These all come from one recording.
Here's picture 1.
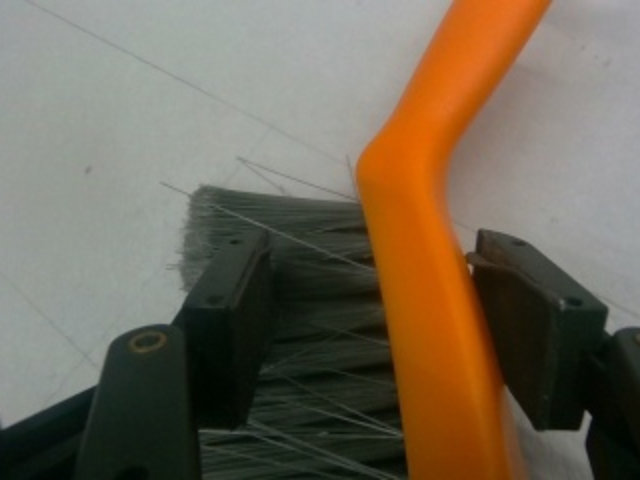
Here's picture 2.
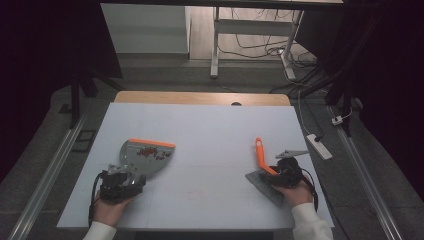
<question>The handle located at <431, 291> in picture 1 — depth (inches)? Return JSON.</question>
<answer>{"value_in": 3.3}</answer>
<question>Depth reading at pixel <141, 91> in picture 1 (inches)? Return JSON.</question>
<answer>{"value_in": 6.6}</answer>
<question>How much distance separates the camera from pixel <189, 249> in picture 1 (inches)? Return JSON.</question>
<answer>{"value_in": 5.4}</answer>
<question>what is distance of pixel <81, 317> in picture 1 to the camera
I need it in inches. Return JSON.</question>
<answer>{"value_in": 5.3}</answer>
